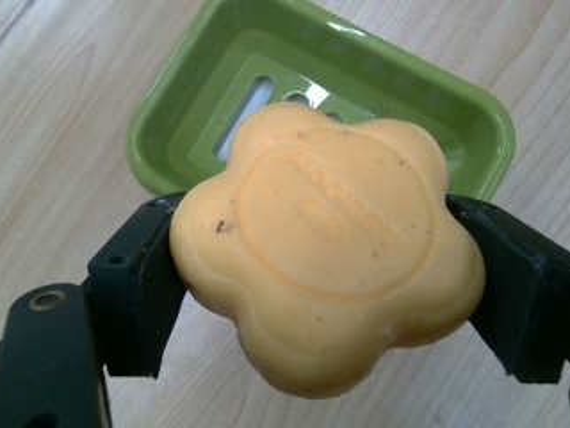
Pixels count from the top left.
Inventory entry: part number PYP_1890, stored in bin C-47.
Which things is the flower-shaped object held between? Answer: Two black gripper fingers
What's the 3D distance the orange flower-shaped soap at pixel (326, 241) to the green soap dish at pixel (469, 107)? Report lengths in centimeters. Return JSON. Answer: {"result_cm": 10.3}
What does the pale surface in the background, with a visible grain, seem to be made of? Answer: Wood or wood laminate
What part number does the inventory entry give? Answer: PYP_1890
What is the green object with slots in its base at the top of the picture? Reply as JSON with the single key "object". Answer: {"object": "soap dish"}
